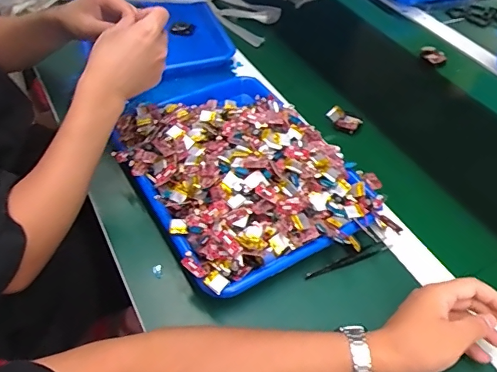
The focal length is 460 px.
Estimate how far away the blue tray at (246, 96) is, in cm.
59.5
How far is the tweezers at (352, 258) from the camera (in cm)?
54.1
